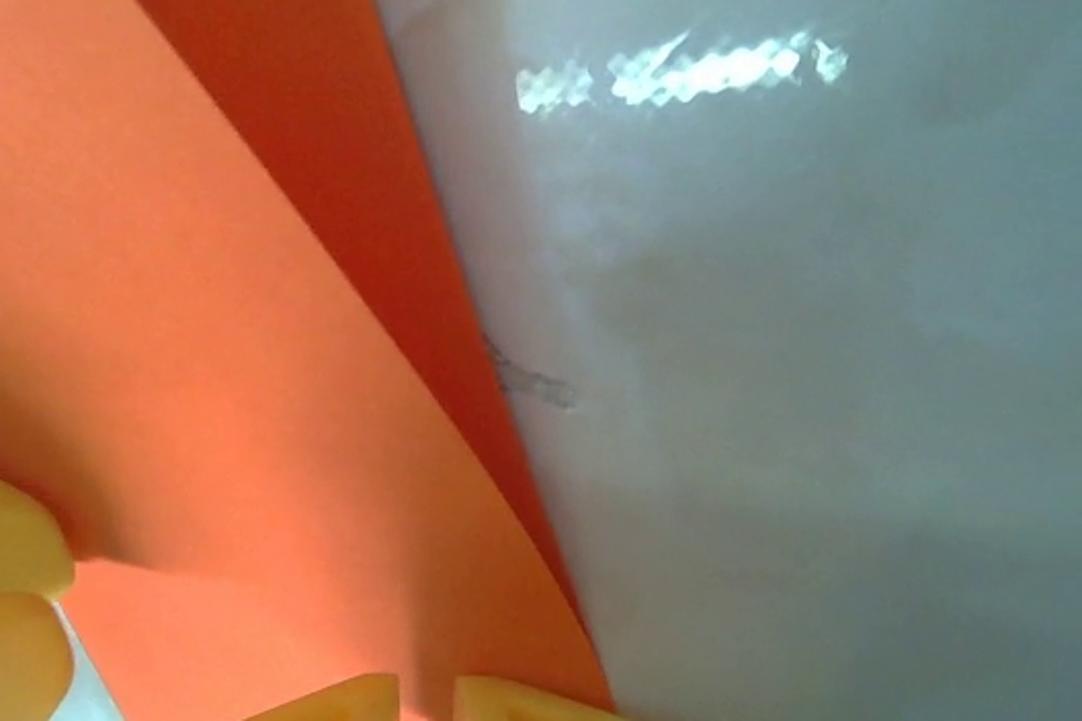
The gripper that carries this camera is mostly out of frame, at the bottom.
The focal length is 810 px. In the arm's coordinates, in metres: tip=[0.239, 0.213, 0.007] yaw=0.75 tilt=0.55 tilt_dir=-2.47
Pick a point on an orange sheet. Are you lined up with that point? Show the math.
Orange sheet: at (15, 191)
Spot straight below the gripper: (434, 710)
Gap right in the image ~ -0.057 m
Gap up in the image ~ 0.055 m
Image right, in the arm's axes = (cos(yaw), sin(yaw)) = (cos(0.75), sin(0.75)) = (0.732, 0.682)
Image up, in the arm's axes = (-sin(yaw), cos(yaw)) = (-0.682, 0.732)
Move = gap right * image right + gap up * image up = -0.057 * (0.732, 0.682) + 0.055 * (-0.682, 0.732) = (-0.079, 0.001) m
Goal = tip + move = (0.239, 0.213) + (-0.079, 0.001) = (0.160, 0.214) m
Distance to move = sqrt((-0.079)**2 + 0.001**2) = 0.079 m
Lined up (within 0.02 m)? 0.079 >= 0.02, so no
